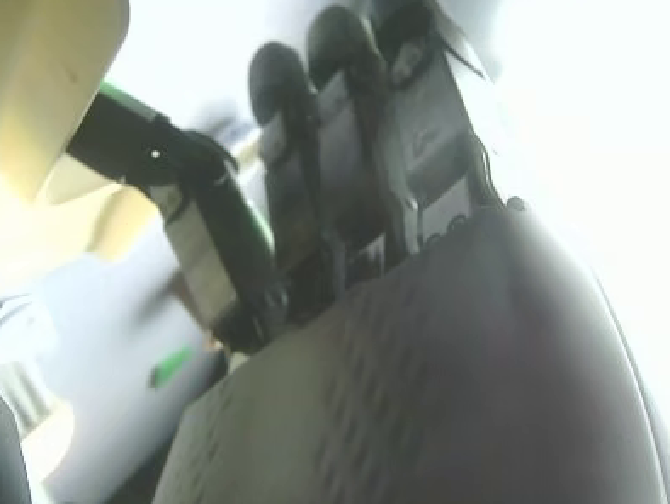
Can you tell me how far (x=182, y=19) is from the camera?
0.213 m

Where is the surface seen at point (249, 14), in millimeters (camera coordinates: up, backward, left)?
(108, -248, 39)

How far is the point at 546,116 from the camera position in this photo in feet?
1.042

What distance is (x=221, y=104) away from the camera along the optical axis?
281 mm

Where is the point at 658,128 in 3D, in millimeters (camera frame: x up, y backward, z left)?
(61, -284, -160)

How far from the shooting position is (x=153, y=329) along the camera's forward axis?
43.4 centimetres

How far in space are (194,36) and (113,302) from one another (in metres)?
0.181

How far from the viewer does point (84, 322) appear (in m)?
0.323

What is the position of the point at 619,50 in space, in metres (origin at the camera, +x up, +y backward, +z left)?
(0.096, -0.270, -0.135)

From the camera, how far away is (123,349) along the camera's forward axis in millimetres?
410

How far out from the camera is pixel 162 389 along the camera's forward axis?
580 mm

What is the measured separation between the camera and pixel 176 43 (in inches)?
8.61

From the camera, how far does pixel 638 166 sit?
30.4cm
